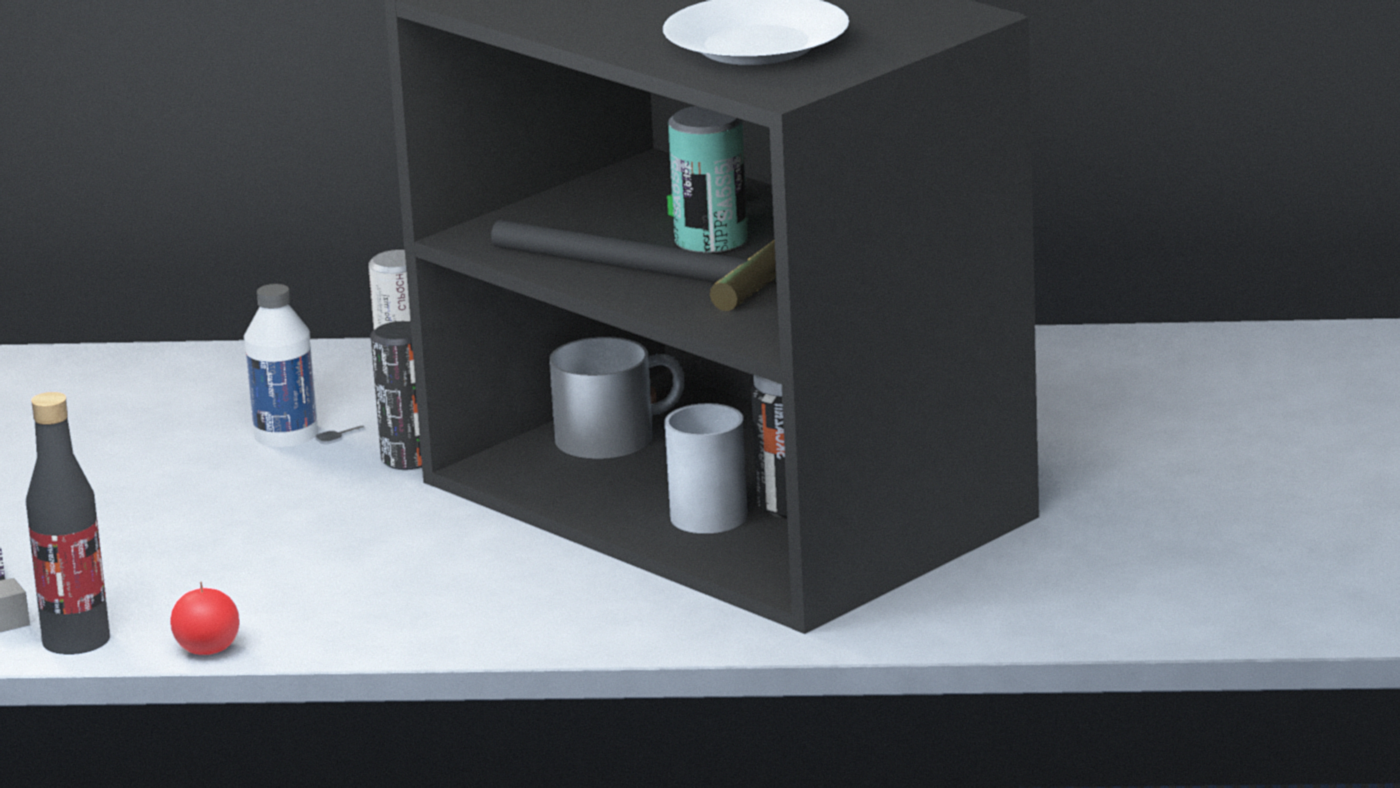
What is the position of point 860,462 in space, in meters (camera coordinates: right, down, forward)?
(0.139, 0.059, 4.021)

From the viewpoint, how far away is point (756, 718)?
5058mm

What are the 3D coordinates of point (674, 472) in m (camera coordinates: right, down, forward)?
(-0.023, 0.071, 4.184)

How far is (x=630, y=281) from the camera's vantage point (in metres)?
4.135

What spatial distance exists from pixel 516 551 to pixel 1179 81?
955 millimetres

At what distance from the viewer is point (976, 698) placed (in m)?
5.030

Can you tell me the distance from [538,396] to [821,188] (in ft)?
1.988

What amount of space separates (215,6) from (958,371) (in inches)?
41.95

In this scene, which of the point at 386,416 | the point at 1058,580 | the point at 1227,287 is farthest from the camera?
the point at 1227,287

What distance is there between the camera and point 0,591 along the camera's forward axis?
410.7 centimetres

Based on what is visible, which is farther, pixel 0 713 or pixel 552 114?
pixel 0 713

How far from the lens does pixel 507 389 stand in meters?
4.384

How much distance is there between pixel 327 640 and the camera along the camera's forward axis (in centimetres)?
406.2

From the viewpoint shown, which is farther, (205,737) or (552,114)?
(205,737)

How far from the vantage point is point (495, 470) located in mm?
4339

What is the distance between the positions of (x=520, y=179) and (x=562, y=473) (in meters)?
0.276

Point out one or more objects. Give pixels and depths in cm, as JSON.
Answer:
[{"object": "mug", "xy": [706, 468], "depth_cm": 416.5}, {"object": "can", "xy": [708, 180], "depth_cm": 415.1}]

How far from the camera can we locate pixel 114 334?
4926 millimetres
